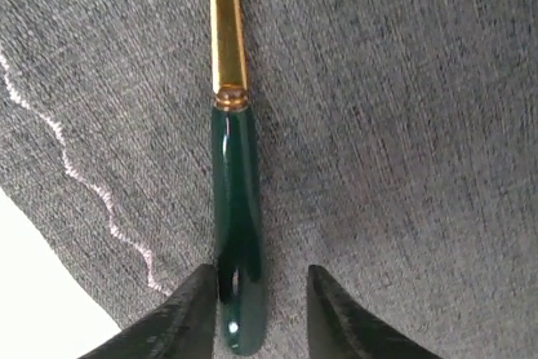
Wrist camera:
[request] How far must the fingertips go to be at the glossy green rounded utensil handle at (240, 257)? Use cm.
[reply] 0.9 centimetres
